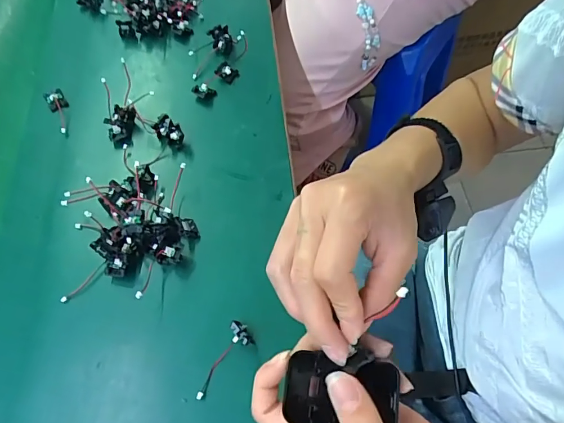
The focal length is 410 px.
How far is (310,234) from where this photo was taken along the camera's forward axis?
0.231 meters

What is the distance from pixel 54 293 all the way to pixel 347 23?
58.0cm

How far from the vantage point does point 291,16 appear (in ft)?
2.220

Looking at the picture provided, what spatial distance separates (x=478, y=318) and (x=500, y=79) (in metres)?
0.222

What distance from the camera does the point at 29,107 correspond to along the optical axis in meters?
0.521

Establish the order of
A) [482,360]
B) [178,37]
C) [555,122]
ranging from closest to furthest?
[555,122] < [482,360] < [178,37]

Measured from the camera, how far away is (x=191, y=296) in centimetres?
37.6

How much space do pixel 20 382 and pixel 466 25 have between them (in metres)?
1.369

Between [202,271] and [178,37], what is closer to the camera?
[202,271]

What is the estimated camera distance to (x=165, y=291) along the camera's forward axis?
378 mm

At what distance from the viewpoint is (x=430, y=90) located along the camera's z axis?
3.230 ft

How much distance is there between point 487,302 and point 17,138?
55.8cm

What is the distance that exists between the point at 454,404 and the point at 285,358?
250 mm

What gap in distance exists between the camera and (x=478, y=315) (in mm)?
405

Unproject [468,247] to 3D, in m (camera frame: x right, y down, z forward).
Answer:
(0.208, 0.041, 0.463)

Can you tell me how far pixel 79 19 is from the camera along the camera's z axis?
586 mm

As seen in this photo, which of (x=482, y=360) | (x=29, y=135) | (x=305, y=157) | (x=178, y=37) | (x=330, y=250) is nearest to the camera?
(x=330, y=250)

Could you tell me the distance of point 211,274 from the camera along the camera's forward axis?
1.274ft

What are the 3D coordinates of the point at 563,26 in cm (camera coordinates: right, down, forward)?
(19.3, -12.7, 28.5)

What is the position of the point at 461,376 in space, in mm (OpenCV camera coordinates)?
(178, 164, 410)

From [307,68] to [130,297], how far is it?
18.61 inches

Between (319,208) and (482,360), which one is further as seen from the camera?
(482,360)

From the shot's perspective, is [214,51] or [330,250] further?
[214,51]
